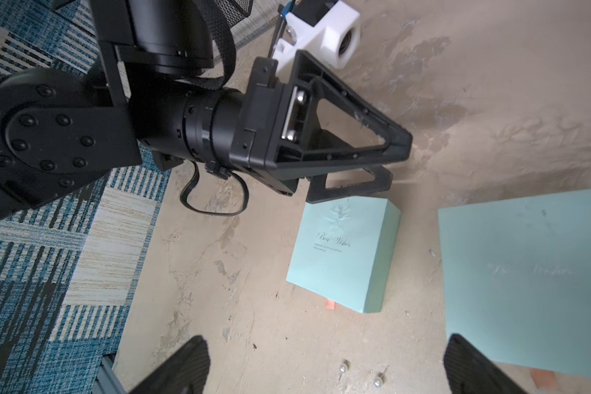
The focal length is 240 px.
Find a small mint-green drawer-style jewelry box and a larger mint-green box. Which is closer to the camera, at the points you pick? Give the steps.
Small mint-green drawer-style jewelry box: pixel (344, 259), depth ≈ 22.9 cm
Larger mint-green box: pixel (551, 277), depth ≈ 14.0 cm
Compare the depths: 14.0 < 22.9
Closer to the camera: larger mint-green box
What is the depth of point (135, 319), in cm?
53.3
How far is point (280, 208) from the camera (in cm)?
34.4
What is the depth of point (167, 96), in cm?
17.6
